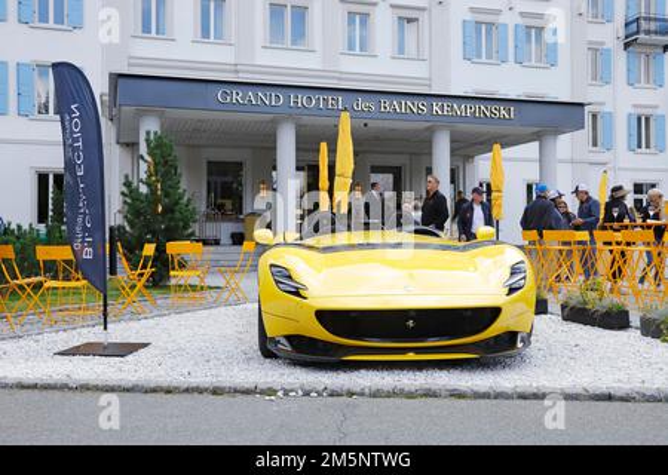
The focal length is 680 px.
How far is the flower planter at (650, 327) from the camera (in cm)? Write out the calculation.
Endpoints: (639, 328), (664, 328)
True size ≈ 23.7 cm
Size in the image = 664 - 639 = 25 px
Distance = focal length · true size / size in the image = 680 · 23.7 / 25 = 644.6 cm
